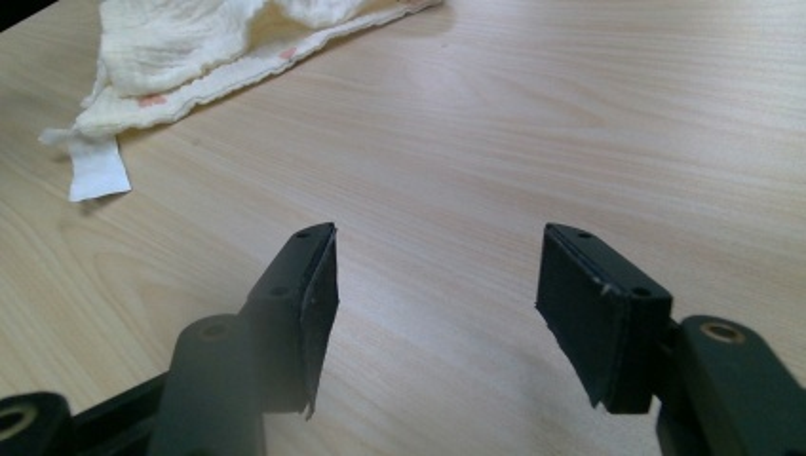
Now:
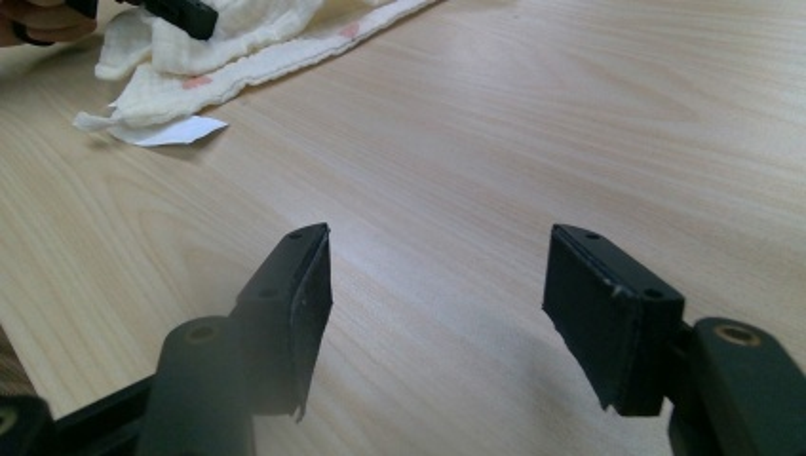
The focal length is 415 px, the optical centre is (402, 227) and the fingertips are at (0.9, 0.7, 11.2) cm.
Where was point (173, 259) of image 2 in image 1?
[130, 297]
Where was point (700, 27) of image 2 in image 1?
[606, 46]
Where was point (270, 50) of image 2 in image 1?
[220, 70]
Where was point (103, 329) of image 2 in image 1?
[60, 374]
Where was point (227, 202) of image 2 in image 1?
[179, 237]
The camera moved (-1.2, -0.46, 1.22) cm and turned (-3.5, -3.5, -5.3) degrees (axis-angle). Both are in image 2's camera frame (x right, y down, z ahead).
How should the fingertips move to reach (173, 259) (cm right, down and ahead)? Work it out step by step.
Same point in image 1: (130, 297)
Lens distortion: small
Corrected for the turn = (130, 297) rotated by (3.5, 3.5, 5.3) degrees = (163, 246)
Shift in y = 246 − 259 = -13 px
Pixels from centre = 246 − 227 = 19 px
Depth = (focal length × move down − pixels from centre × move ahead) ÷ shift = (415 × (-0.46) − 19 × 1.22) ÷ (-13) = (-190.9 − 23.18) ÷ (-13) = -214.08 ÷ (-13) = 16.5 cm
Right of the camera = (x − centre x) × depth ÷ focal length = (173 − 402) × 16.5 ÷ 415 = -9.1 cm
Down from the camera = (y − centre y) × depth ÷ focal length = (259 − 227) × 16.5 ÷ 415 = 1.3 cm
Offset = (right, down, depth) − fingertips = (-9.1, 1.3, 16.5) − (0.9, 0.7, 11.2) = (-10.0, 0.6, 5.3) cm
Is that point where the fingertips would close? no
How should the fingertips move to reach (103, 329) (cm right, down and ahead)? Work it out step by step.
Same point in image 1: (60, 374)
Lens distortion: small
Corrected for the turn = (60, 374) rotated by (3.5, 3.5, 5.3) degrees = (96, 311)
Shift in y = 311 − 329 = -18 px
Pixels from centre = 311 − 227 = 84 px
Depth = (focal length × move down − pixels from centre × move ahead) ÷ shift = (415 × (-0.46) − 84 × 1.22) ÷ (-18) = (-190.9 − 102.48) ÷ (-18) = -293.38 ÷ (-18) = 16.3 cm
Right of the camera ≈ -11.9 cm
Down from the camera ≈ 4.1 cm
Offset = (right, down, depth) − fingertips = (-11.9, 4.1, 16.3) − (0.9, 0.7, 11.2) = (-12.8, 3.4, 5.1) cm
Is that point where the fingertips would close? no
